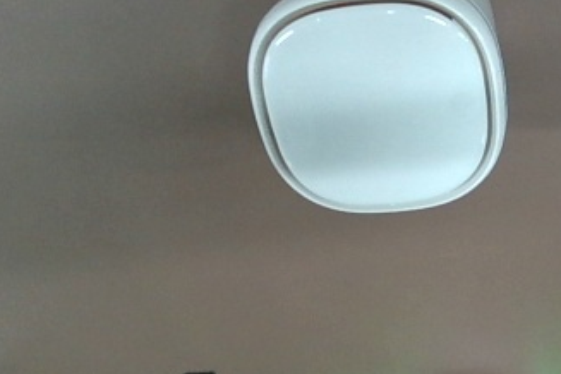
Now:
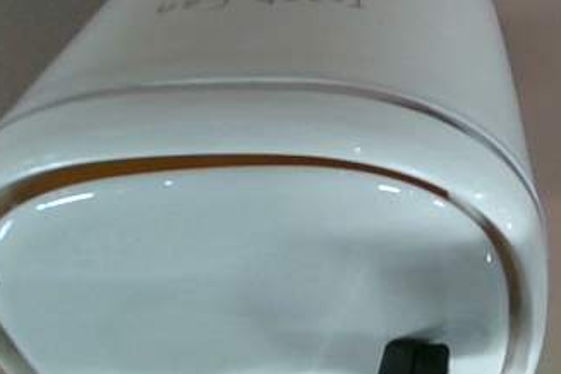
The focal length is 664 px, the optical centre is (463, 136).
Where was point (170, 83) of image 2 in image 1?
out of view
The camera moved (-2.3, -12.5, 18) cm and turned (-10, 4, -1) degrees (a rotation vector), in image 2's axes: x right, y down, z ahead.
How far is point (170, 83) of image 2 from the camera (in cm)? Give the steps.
In image 1: out of view, so can't triangulate
Depth ≈ 12.2 cm
